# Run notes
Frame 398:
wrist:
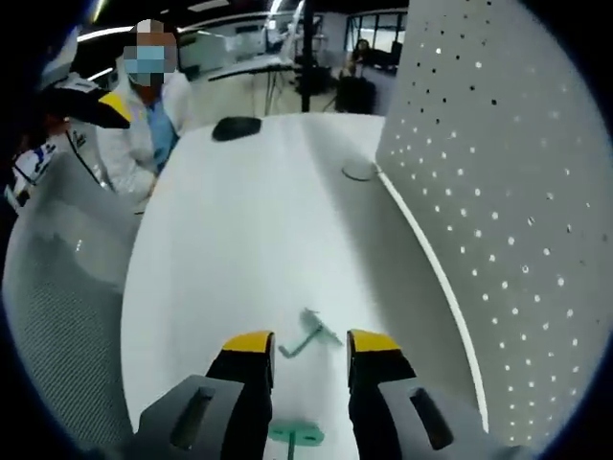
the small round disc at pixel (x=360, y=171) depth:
0.289 metres
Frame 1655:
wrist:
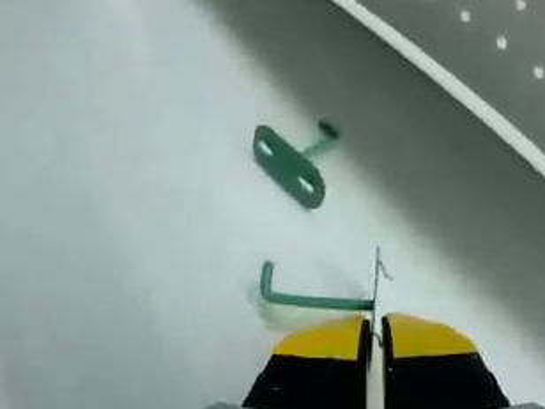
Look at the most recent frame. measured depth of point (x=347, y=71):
0.210 metres
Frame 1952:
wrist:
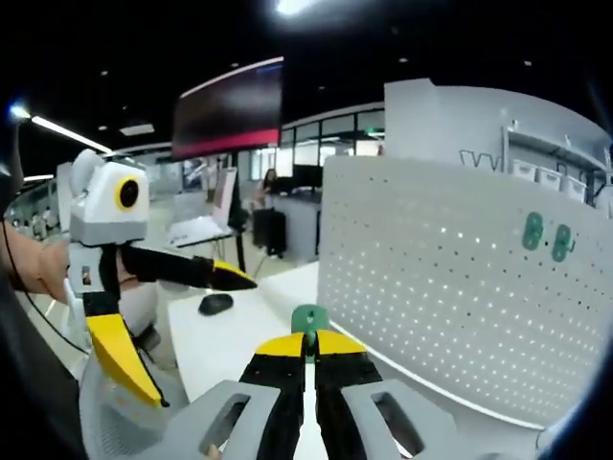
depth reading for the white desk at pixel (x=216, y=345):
0.359 metres
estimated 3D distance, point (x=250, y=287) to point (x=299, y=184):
2.973 metres
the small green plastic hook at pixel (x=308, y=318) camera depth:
0.127 metres
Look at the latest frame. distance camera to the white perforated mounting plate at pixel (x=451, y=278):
0.229 metres
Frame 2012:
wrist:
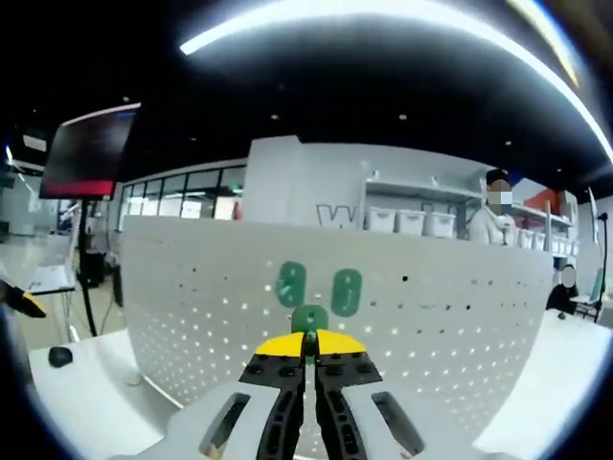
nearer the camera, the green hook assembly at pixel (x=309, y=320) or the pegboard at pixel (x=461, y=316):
the green hook assembly
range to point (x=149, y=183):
4.200 metres
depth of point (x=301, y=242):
0.188 metres
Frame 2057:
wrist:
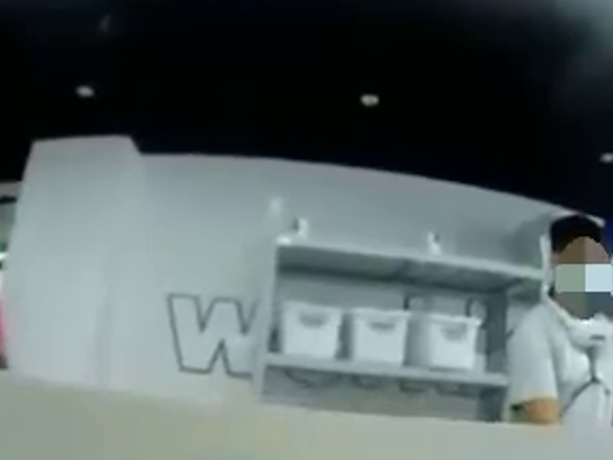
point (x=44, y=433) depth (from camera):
0.120 metres
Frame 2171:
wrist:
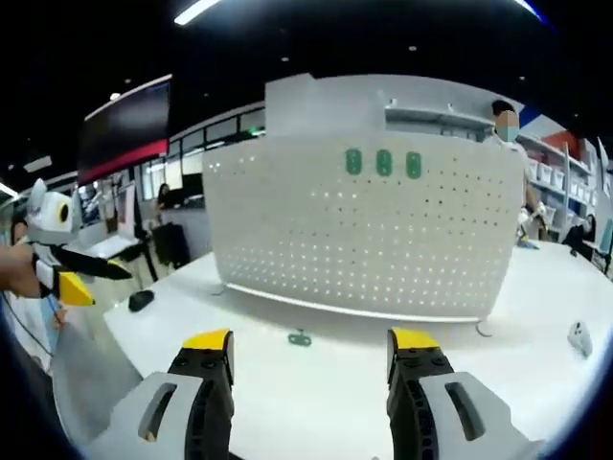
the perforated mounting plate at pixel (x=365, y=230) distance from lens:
0.358 metres
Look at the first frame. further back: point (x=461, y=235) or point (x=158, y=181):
point (x=158, y=181)
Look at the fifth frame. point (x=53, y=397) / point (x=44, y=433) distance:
0.014 metres
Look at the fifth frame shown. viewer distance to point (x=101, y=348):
2.415 metres
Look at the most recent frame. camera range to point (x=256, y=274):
0.482 metres
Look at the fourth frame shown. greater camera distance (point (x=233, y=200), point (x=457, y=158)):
point (x=233, y=200)
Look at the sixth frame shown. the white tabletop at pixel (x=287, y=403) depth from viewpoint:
0.220 metres
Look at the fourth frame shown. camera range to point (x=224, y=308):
0.205 metres
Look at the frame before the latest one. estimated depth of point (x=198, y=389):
2.468 metres
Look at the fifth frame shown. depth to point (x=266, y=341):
1.955 metres
